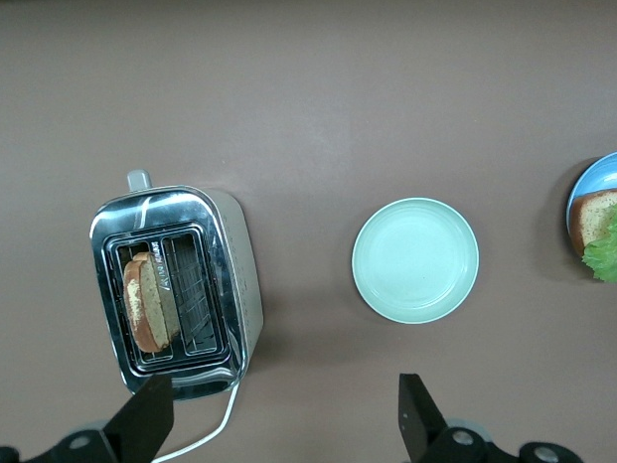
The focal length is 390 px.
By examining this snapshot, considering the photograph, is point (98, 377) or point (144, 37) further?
point (98, 377)

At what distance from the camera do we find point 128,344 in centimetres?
43.5

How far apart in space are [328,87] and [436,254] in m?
0.311

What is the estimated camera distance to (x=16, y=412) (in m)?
0.634

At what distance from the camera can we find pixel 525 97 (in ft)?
1.960

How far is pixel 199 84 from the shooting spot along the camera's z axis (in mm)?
594

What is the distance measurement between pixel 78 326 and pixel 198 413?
0.242 m

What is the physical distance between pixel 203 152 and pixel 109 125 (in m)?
0.150

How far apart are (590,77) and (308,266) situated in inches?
20.92

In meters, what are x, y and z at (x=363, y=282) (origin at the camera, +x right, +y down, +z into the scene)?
(0.086, 0.080, 0.604)

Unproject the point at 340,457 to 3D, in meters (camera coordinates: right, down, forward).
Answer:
(0.054, 0.383, 0.642)

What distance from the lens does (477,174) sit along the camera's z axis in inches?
23.87

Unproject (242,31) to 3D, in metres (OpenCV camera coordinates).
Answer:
(-0.100, -0.305, 0.588)

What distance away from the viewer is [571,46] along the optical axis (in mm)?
592

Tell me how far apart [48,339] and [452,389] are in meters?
0.672

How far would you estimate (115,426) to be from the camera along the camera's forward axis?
4.51 inches

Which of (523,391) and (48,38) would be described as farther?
(523,391)

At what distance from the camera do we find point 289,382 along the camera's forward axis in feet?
2.072

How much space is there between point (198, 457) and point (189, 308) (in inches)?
13.78

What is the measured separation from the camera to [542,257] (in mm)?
617

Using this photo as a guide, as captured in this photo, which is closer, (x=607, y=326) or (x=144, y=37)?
(x=144, y=37)
